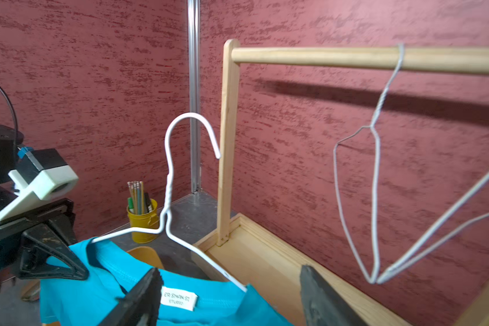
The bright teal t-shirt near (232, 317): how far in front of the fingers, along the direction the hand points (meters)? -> About 0.043 m
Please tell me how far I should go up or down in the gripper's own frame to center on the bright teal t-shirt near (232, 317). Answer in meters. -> 0.110 m down
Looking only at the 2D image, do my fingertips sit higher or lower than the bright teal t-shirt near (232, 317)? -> Higher
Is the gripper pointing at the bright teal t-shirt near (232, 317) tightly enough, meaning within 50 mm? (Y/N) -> N
